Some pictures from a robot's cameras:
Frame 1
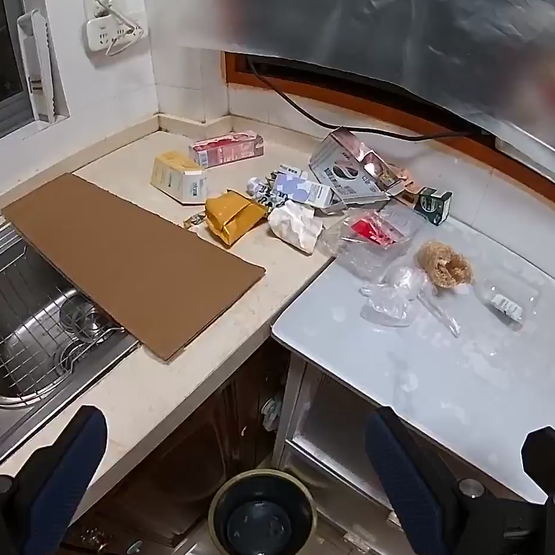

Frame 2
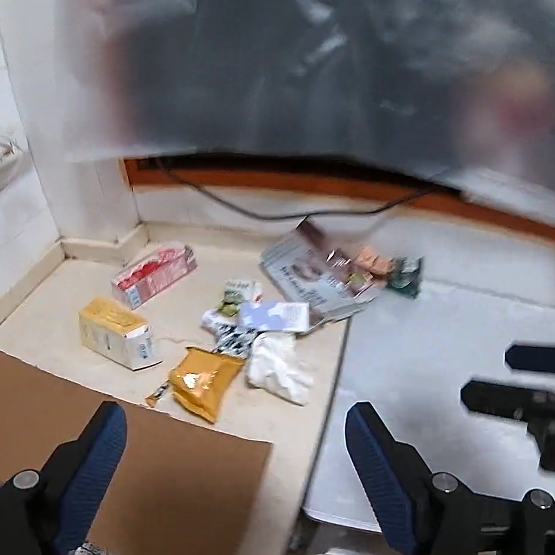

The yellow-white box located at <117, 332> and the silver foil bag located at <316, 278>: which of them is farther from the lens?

the silver foil bag

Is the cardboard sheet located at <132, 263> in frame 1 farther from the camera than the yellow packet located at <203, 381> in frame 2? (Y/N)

Y

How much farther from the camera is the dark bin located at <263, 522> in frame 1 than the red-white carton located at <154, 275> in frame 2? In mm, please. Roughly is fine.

295 millimetres

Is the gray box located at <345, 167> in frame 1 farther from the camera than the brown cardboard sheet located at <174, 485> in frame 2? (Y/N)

Y

